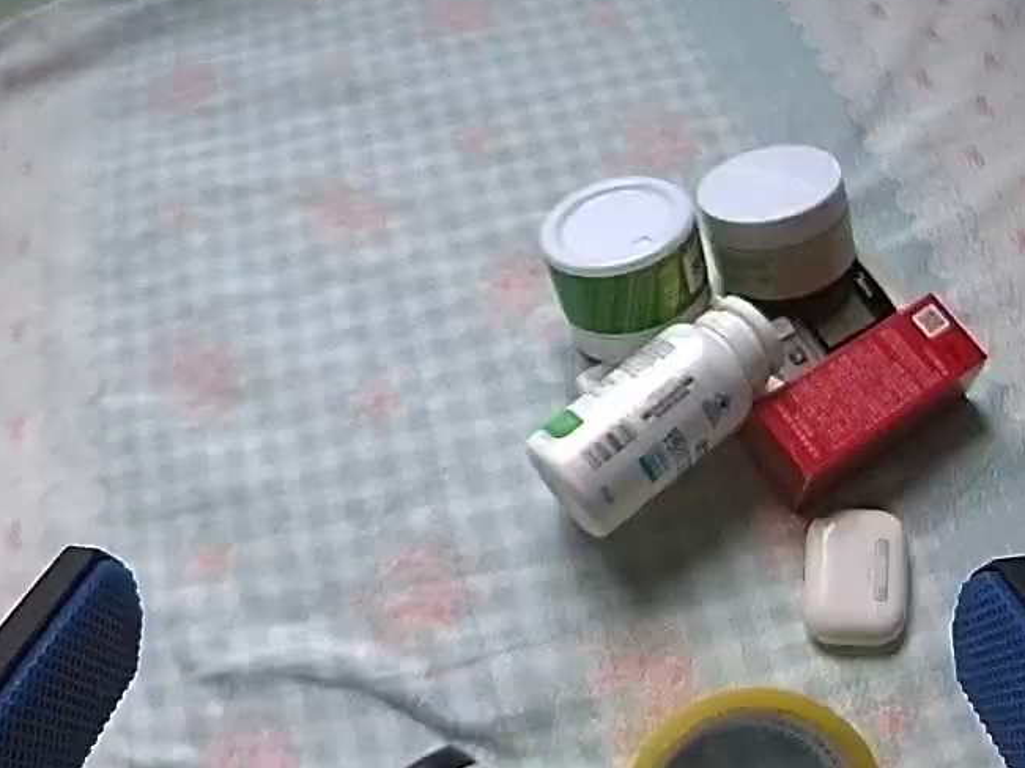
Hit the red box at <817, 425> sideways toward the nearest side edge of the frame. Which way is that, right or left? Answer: right
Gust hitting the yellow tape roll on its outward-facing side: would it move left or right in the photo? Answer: left
